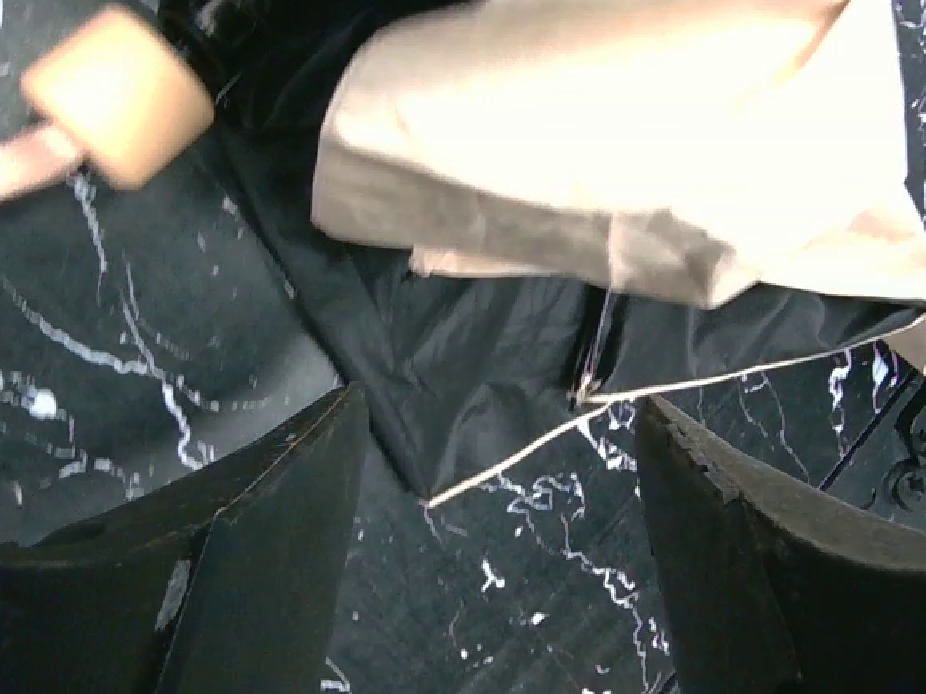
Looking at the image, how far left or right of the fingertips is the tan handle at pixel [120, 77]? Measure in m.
left: 0.067

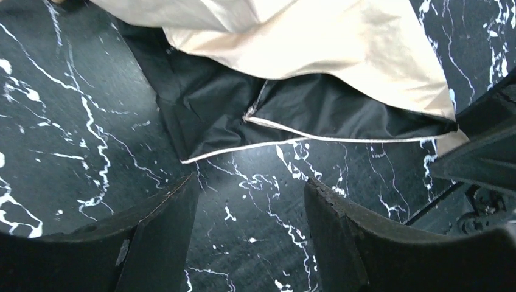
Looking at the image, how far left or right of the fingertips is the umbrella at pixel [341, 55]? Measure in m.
right: 0.063

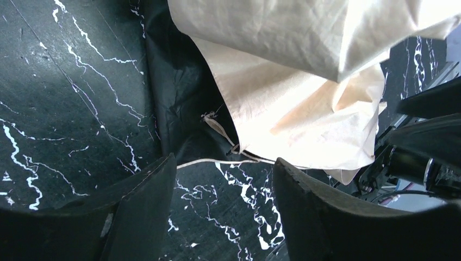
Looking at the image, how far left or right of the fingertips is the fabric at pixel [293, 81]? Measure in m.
right: 0.048

